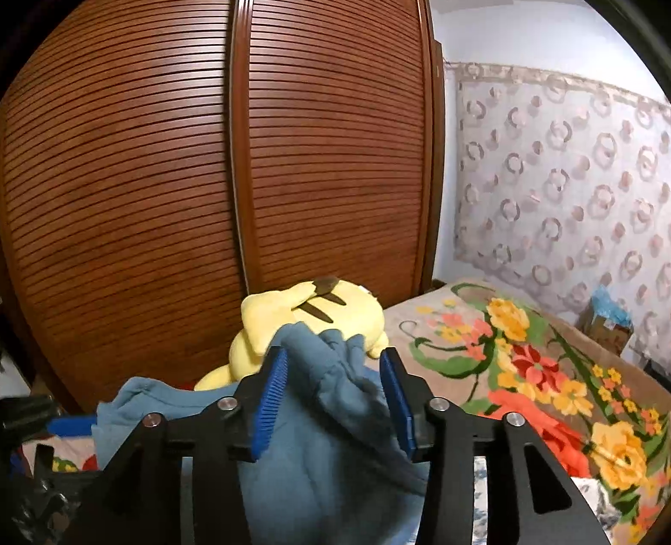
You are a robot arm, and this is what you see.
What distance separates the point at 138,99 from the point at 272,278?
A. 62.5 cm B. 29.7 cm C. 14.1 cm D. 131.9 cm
A.

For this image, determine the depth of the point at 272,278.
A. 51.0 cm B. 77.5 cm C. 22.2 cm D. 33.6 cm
B.

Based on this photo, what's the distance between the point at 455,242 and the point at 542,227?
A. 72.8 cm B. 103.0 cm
A.

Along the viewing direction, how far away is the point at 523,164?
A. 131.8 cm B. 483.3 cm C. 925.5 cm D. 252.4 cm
A.

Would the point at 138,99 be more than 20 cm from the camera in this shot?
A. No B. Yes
B.

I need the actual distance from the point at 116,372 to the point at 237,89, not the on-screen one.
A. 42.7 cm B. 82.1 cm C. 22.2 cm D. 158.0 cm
B.

